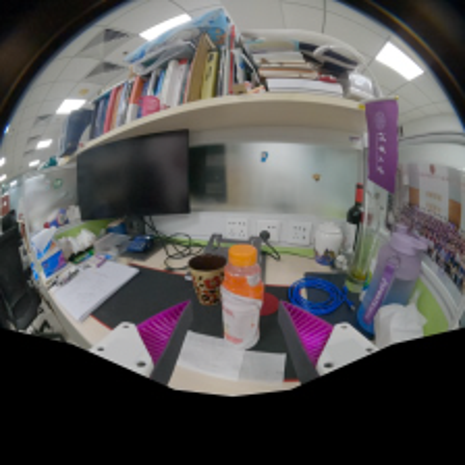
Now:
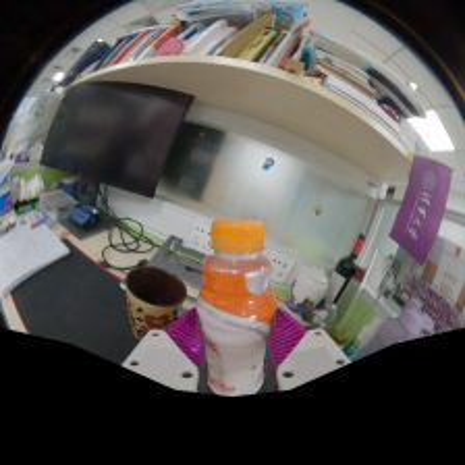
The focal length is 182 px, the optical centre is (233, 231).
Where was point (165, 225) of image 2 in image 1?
[205, 228]
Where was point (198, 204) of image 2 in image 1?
[225, 205]
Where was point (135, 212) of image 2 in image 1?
[180, 227]
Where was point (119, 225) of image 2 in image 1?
[170, 241]
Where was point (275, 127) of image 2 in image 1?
[257, 127]
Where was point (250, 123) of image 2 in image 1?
[238, 131]
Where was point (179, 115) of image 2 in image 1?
[184, 145]
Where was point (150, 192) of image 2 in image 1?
[186, 209]
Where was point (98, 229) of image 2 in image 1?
[155, 249]
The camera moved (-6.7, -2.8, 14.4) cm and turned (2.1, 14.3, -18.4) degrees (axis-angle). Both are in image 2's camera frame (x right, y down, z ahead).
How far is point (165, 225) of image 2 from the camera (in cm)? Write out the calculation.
In image 1: (205, 228)
Lens distortion: small
Without the rotation = (205, 228) rotated by (-2.1, -14.3, 18.4) degrees = (158, 218)
Shift in x = 158 - 165 = -7 px, too small to triangulate
Depth ≈ 53.3 cm
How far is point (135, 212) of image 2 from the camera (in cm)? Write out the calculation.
In image 1: (180, 227)
Lens distortion: too large to triangulate
Depth ≈ 53.3 cm
